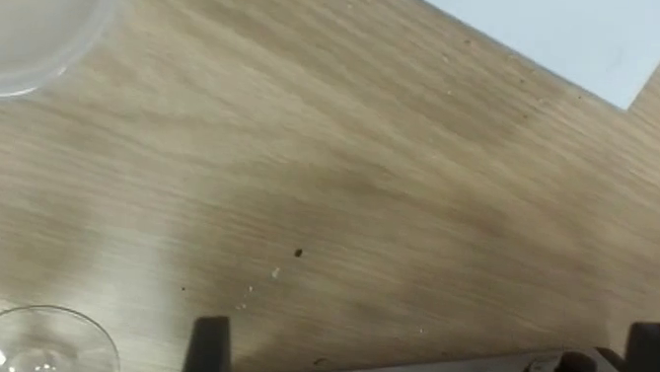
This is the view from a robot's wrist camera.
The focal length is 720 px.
### Measured from the camera, is the surface at (x=90, y=158) farther than the surface at (x=506, y=93)? Write 1 for yes and 0 for no.
0

### Measured from the camera, is the surface at (x=167, y=136) farther than the surface at (x=471, y=291)? Write 1 for yes and 0 for no.
0

### Measured from the camera, is the surface at (x=50, y=314) farther than the surface at (x=504, y=279)? Write 1 for yes and 0 for no.
0

